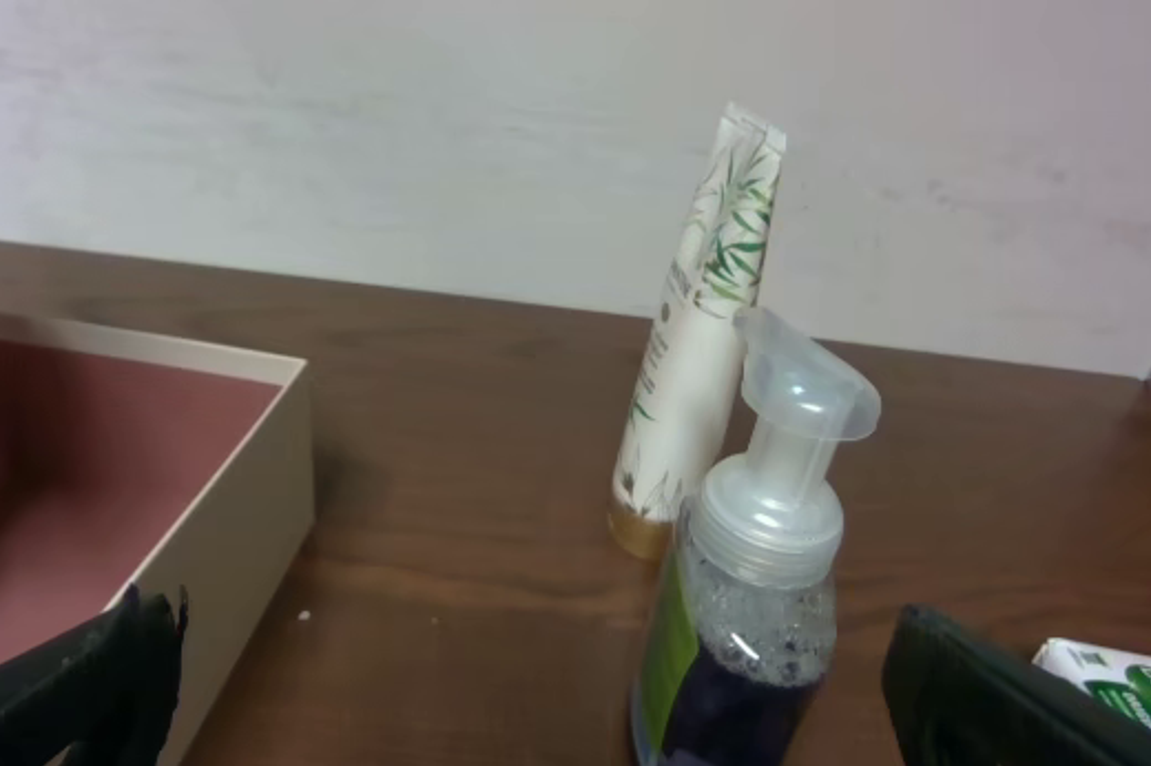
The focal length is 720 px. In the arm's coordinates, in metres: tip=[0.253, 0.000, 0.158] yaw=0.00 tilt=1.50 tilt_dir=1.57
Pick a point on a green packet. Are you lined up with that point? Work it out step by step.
Green packet: pixel (1138, 682)
Where the gripper would land if lowered vertically: below the picture
Gap right in the picture ≈ 0.252 m
Gap up in the picture ≈ 0.130 m
Picture right, in the arm's axes = (cos(yaw), sin(yaw)) = (cos(0.00), sin(0.00)) = (1.000, 0.000)
Picture up, in the arm's axes = (-sin(yaw), cos(yaw)) = (0.000, 1.000)
Move = gap right × picture right + gap up × picture up = 0.252 × (1.000, 0.000) + 0.130 × (0.000, 1.000) = (0.252, 0.130) m
New position = tip + move = (0.253, 0.000) + (0.252, 0.130) = (0.505, 0.130) m
Length of the move = √(0.252² + 0.130²) = 0.284 m
Lined up (within 0.02 m)? 0.284 ≥ 0.02, so no
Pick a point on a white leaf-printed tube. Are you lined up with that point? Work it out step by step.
White leaf-printed tube: pixel (685, 388)
Where the gripper would land if lowered vertically: below the picture
Gap right in the picture ≈ 0.069 m
Gap up in the picture ≈ 0.206 m
Picture right, in the arm's axes = (cos(yaw), sin(yaw)) = (cos(0.00), sin(0.00)) = (1.000, 0.000)
Picture up, in the arm's axes = (-sin(yaw), cos(yaw)) = (0.000, 1.000)
Move = gap right × picture right + gap up × picture up = 0.069 × (1.000, 0.000) + 0.206 × (0.000, 1.000) = (0.069, 0.206) m
New position = tip + move = (0.253, 0.000) + (0.069, 0.206) = (0.322, 0.206) m
Length of the move = √(0.069² + 0.206²) = 0.217 m
Lined up (within 0.02 m)? 0.217 ≥ 0.02, so no
